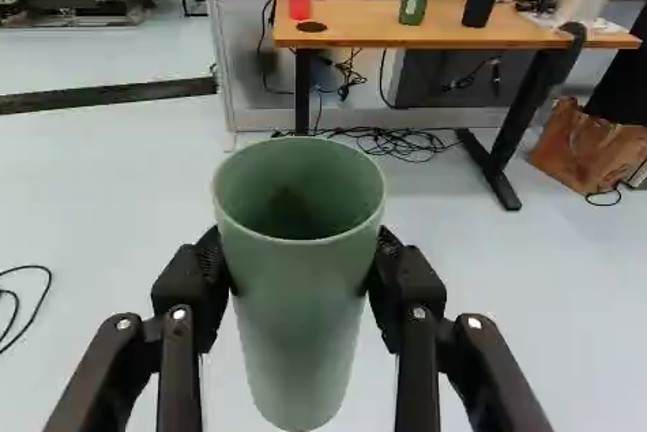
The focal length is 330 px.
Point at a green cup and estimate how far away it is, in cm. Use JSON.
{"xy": [301, 310], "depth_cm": 13.5}
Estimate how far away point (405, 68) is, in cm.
152.1
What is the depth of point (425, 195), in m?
1.377
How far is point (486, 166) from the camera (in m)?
1.448
